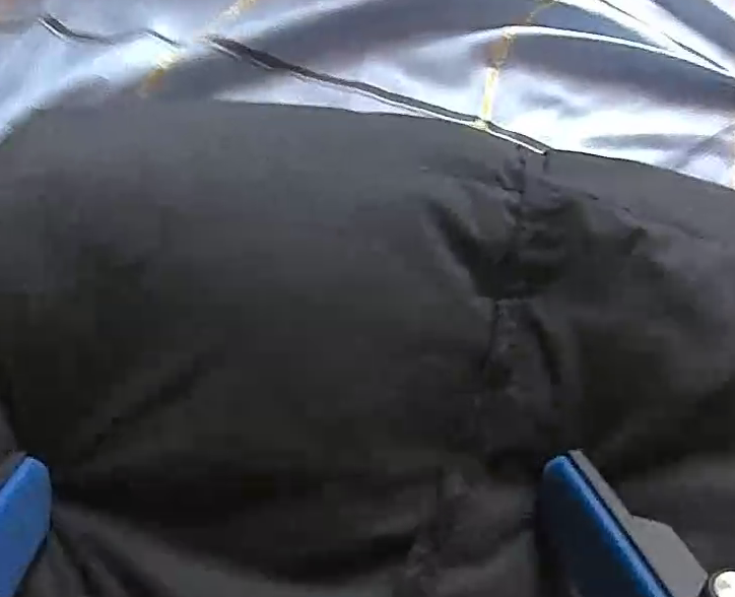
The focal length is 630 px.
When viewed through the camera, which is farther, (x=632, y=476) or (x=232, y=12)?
(x=232, y=12)

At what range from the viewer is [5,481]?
92 millimetres

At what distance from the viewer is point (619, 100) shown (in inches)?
12.23

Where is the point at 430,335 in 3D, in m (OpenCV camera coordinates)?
(0.012, 0.007, 0.118)

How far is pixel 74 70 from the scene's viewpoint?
26.6cm

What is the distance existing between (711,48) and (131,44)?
0.36 m

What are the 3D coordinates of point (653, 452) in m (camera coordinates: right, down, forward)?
(0.061, 0.032, 0.119)

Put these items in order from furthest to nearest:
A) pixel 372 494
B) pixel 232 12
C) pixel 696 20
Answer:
pixel 696 20
pixel 232 12
pixel 372 494

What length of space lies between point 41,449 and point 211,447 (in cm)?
3.8

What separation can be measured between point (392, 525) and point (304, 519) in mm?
16

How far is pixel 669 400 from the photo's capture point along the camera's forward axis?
11.7cm

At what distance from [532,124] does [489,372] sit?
20.8 centimetres

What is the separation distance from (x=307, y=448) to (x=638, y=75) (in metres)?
0.31

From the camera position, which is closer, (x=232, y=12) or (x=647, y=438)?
(x=647, y=438)

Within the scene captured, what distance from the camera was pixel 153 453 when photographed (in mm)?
110

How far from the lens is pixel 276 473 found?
0.11m

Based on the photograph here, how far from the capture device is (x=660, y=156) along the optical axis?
11.81 inches

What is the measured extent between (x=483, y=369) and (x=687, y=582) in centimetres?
5.7

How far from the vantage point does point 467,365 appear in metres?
0.12

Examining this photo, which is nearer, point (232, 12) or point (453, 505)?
point (453, 505)

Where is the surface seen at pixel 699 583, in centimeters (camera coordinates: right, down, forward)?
(5.1, 4.2, 7.7)

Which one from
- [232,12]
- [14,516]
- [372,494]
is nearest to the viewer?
[14,516]

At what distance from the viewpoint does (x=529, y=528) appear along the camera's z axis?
0.11 m
